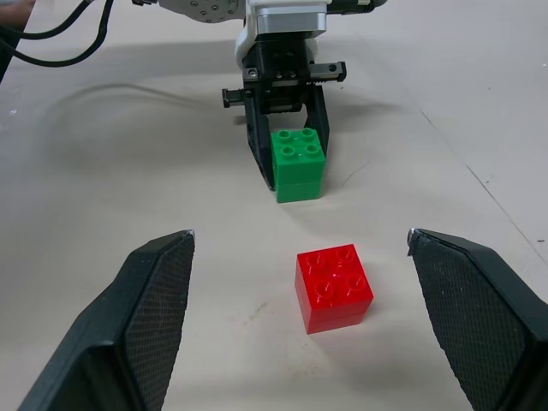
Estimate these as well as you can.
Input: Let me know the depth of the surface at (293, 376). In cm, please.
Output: I'd estimate 16 cm.
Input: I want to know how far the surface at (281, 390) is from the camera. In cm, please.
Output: 16 cm from the camera.
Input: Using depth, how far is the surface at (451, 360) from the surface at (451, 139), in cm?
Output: ~24 cm
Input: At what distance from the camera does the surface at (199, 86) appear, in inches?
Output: That's 12 in.
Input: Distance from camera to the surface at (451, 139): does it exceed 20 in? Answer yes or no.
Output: No.
